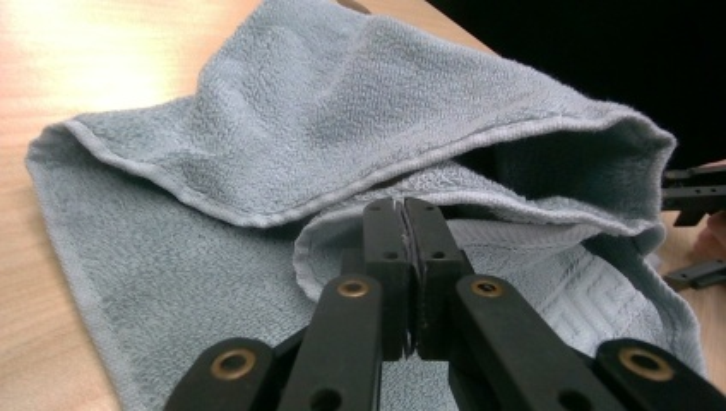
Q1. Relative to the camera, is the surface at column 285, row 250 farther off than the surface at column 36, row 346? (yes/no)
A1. yes

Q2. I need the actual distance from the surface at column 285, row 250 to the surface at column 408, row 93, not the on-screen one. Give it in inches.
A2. 3.6

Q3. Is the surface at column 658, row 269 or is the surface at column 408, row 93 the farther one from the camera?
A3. surface at column 658, row 269

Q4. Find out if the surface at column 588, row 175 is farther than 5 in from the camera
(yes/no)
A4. yes

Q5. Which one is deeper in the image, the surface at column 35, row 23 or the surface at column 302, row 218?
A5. surface at column 35, row 23

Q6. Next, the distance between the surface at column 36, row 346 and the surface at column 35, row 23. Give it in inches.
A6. 7.4

